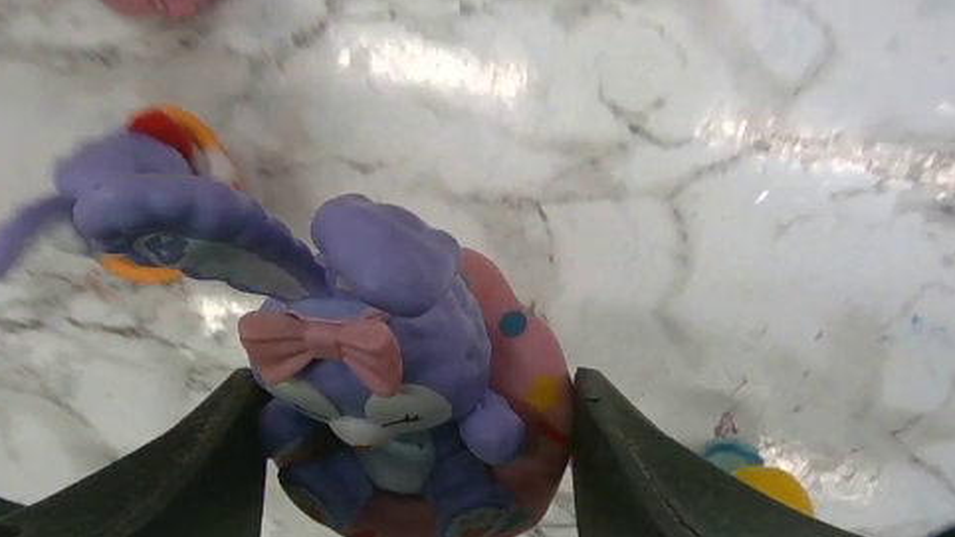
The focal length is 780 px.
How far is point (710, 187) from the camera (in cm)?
23.9
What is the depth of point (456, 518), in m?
0.138
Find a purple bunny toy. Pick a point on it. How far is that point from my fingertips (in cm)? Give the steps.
Where the fingertips would meet: at (425, 392), depth ≈ 14.9 cm
Purple bunny toy: at (365, 339), depth ≈ 10.5 cm
Forward = object depth − fingertip depth = 10.5 − 14.9 = -4.4 cm
Right of the fingertips ≈ -0.6 cm
Down from the fingertips ≈ -1.3 cm
Distance = √(forward² + right² + down²) = √((-4.4)² + (-0.6)² + (-1.3)²) = 4.6 cm
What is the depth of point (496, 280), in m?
0.141
